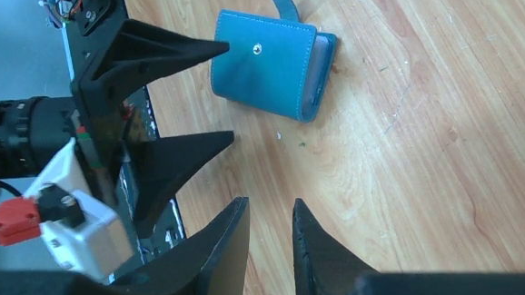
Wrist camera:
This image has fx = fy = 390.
(1) Give the distance from the end effector fingertips to the card holder at column 272, row 70. In centimetres, please. Leave out the unit.
Solution: 18.2
